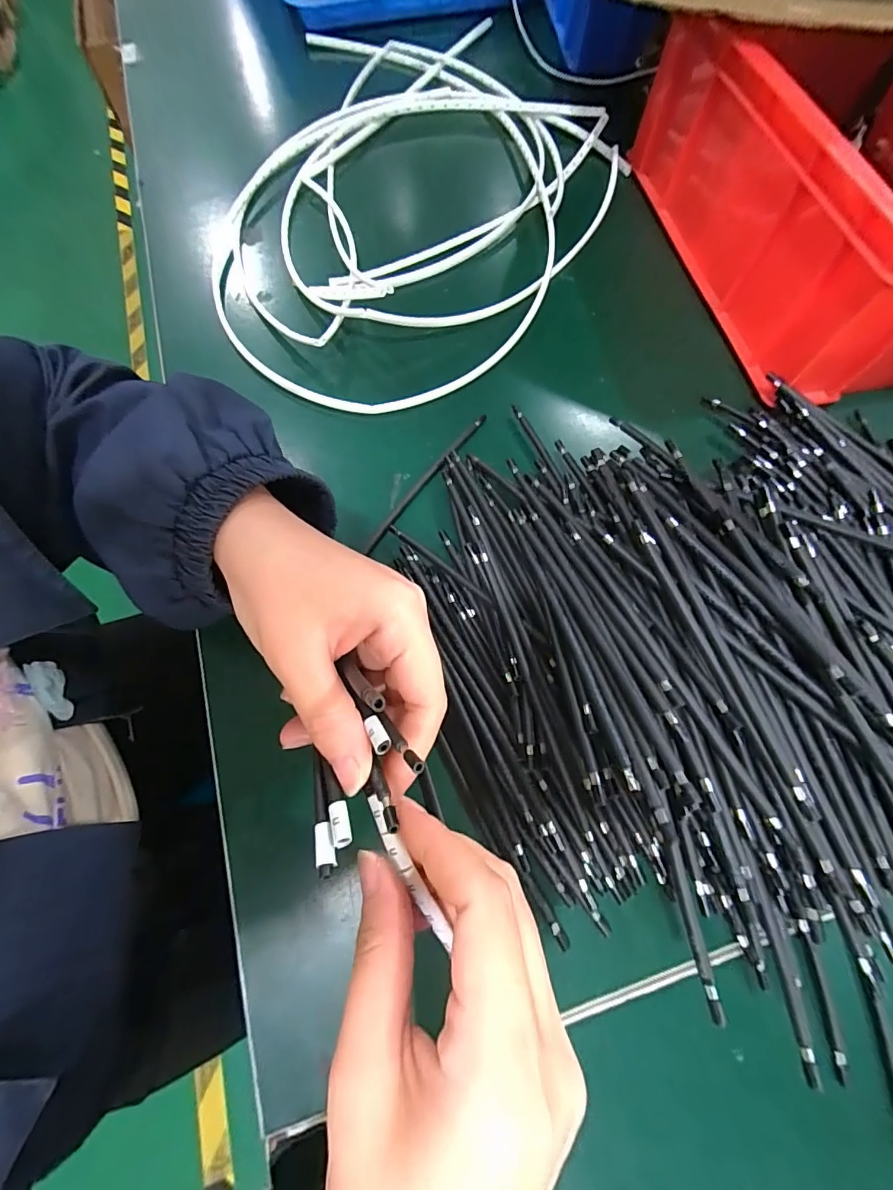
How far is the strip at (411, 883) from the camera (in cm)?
17.3
